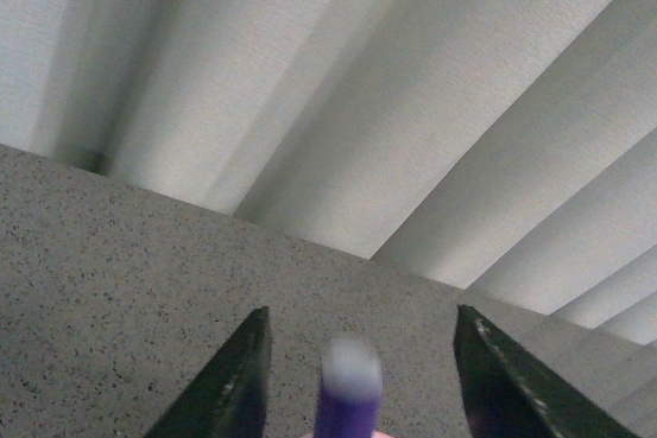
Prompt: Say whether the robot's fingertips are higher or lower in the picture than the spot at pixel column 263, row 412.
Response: The robot's fingertips are higher in the picture.

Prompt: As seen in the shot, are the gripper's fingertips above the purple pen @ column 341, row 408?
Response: Yes.

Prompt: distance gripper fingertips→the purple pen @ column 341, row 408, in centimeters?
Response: The Euclidean distance from the gripper fingertips to the purple pen @ column 341, row 408 is 1.7 centimeters.

